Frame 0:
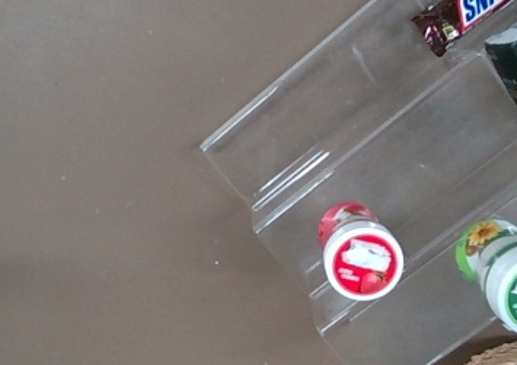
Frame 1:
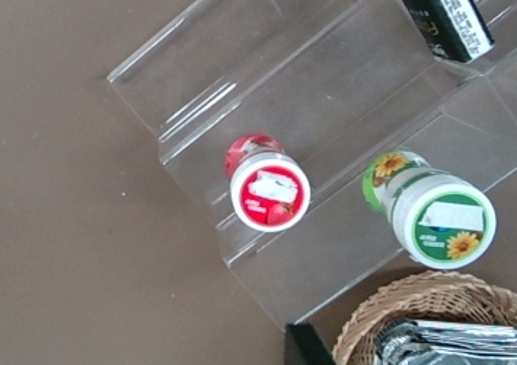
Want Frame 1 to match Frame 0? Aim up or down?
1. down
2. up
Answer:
2
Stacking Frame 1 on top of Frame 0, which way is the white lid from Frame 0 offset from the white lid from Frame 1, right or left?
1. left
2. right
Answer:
2
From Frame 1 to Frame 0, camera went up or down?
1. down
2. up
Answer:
2
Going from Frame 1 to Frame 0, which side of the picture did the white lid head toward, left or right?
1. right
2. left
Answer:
1
